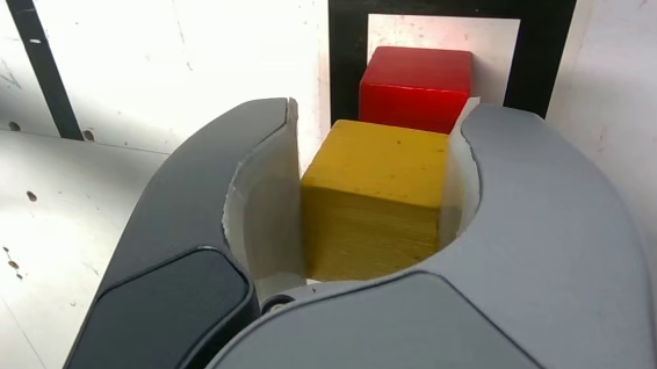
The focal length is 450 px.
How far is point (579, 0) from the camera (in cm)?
17.0
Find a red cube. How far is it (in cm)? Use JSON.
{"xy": [412, 87], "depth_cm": 16.6}
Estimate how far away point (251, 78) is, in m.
0.234
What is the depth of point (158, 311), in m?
0.066
